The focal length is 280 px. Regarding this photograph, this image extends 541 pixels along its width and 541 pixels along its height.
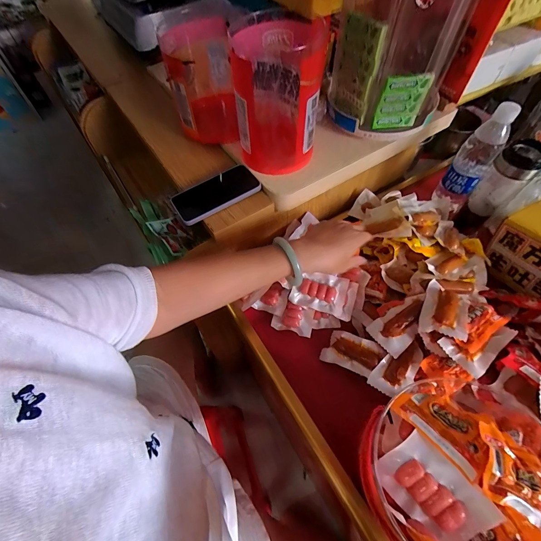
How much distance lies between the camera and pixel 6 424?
169 millimetres

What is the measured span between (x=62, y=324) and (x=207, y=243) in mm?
281

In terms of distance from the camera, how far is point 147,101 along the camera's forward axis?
71.2cm

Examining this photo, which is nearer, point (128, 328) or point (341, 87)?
point (128, 328)

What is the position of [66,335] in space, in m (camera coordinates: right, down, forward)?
(-0.176, 0.057, 0.235)

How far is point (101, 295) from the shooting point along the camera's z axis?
0.925ft

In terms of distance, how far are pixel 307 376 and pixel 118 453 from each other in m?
0.322

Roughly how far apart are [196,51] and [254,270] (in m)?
0.518

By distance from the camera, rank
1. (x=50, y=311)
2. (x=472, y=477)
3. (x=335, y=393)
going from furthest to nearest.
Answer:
(x=335, y=393) → (x=472, y=477) → (x=50, y=311)

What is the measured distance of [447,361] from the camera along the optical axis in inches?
15.96

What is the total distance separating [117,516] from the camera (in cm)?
19.5

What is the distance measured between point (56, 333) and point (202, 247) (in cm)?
28.6

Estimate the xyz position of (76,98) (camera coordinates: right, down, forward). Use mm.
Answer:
(-724, -634, 1060)

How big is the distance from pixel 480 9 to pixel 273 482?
4.277 ft

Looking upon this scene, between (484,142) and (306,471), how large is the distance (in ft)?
3.459

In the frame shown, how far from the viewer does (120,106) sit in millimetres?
754

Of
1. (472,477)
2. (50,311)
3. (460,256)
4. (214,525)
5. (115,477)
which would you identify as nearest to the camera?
(115,477)

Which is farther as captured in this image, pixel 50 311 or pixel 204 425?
pixel 204 425

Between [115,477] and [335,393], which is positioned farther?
[335,393]

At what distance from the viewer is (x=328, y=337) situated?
495 mm

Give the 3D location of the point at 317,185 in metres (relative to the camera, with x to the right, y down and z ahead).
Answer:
(0.082, -0.150, 0.524)

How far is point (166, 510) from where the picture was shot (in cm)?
23.9

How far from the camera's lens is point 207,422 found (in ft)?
2.060
